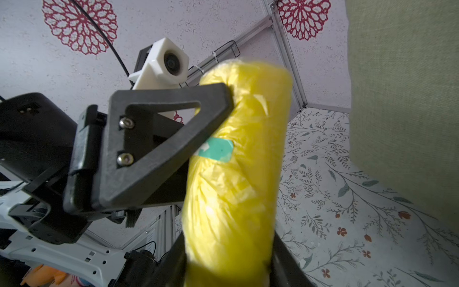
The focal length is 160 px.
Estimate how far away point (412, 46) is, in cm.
18.0
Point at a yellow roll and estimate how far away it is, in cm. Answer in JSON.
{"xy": [219, 188], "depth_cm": 7.0}
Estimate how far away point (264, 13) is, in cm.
61.2
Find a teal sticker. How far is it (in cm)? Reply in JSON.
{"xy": [217, 148], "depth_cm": 7.5}
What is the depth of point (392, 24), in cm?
19.0
